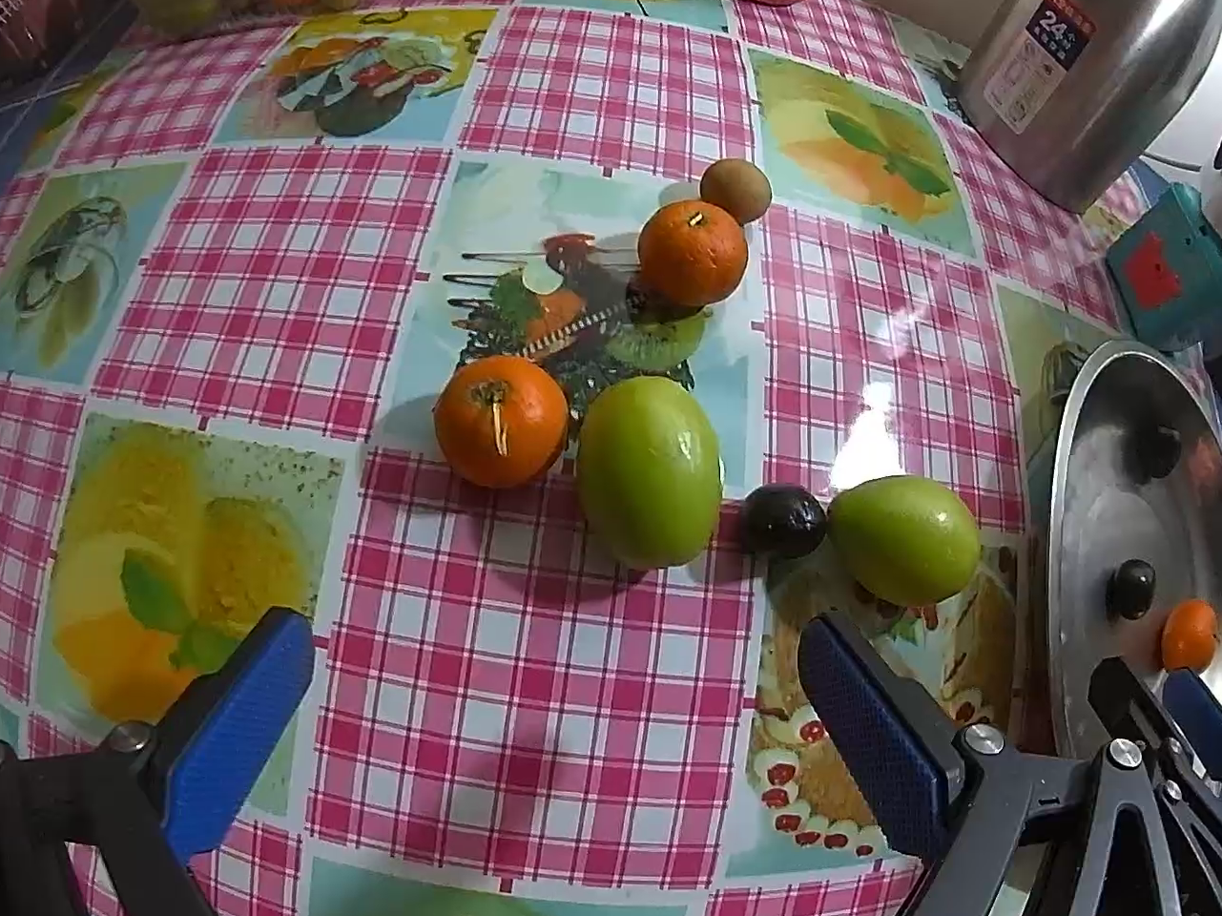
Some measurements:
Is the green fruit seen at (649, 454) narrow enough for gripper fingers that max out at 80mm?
Yes.
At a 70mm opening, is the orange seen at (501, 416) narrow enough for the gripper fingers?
Yes.
